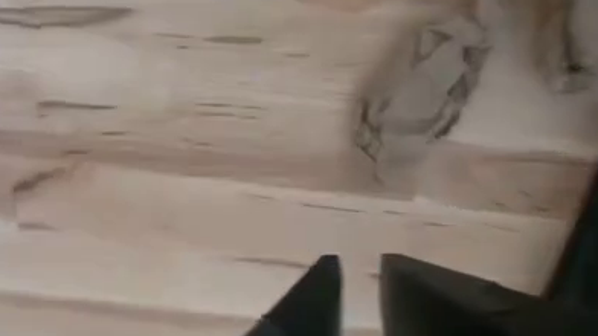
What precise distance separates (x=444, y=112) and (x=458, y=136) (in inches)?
0.57

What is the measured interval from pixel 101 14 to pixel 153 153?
0.222 feet

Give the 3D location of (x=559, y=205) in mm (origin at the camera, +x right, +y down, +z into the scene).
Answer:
(136, 20, 252)

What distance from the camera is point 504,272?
27.4 centimetres

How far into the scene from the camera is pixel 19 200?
0.858 feet

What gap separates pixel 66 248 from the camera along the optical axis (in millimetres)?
273

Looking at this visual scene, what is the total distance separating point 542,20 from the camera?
222mm

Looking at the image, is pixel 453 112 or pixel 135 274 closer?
pixel 453 112

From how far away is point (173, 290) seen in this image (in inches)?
11.18

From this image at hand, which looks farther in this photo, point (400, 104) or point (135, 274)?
point (135, 274)

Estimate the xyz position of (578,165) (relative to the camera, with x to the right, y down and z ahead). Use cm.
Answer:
(14.0, -0.1, 24.2)

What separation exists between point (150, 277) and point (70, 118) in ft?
0.322

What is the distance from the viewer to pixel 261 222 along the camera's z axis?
266 millimetres

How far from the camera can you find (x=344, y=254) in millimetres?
271

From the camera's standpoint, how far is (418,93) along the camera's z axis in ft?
0.777

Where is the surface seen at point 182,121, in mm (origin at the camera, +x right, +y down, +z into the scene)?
(-56, -22, 242)

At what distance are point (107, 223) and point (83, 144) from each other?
0.046 metres

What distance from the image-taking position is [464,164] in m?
0.248

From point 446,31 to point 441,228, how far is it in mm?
101

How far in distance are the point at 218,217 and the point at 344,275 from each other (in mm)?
77
